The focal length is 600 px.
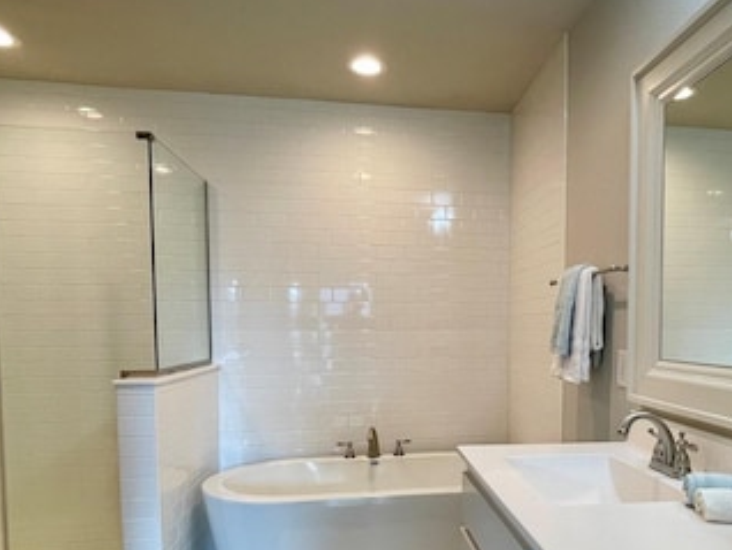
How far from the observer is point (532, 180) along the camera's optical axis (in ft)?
9.83

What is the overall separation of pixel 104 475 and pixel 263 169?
1.80 m

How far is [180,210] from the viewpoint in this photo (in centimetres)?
326

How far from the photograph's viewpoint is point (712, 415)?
4.20ft

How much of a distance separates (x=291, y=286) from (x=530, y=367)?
138cm

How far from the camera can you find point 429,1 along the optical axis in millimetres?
2363

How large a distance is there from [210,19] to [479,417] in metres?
2.30

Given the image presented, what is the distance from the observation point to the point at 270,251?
3452 mm

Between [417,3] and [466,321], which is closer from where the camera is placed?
[417,3]

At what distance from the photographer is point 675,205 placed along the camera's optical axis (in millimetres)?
1596

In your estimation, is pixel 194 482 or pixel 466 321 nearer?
pixel 194 482

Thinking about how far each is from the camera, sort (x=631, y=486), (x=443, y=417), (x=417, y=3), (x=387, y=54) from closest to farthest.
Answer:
(x=631, y=486) < (x=417, y=3) < (x=387, y=54) < (x=443, y=417)

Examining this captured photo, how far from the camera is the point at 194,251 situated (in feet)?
10.9

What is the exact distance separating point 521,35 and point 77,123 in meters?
2.30

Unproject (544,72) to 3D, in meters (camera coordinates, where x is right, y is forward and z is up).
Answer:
(0.85, 2.80, 0.92)

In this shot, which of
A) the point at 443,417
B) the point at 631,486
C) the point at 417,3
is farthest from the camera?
the point at 443,417

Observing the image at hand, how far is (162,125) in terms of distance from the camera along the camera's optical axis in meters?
3.51

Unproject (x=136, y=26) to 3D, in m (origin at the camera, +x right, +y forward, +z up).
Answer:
(-0.86, 2.81, 0.96)

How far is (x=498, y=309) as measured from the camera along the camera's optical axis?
3415 millimetres

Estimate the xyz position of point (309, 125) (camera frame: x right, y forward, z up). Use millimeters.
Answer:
(-246, 3512, 776)

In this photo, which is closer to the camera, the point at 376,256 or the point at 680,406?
the point at 680,406

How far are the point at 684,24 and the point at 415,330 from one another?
7.25ft

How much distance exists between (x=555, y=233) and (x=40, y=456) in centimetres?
278
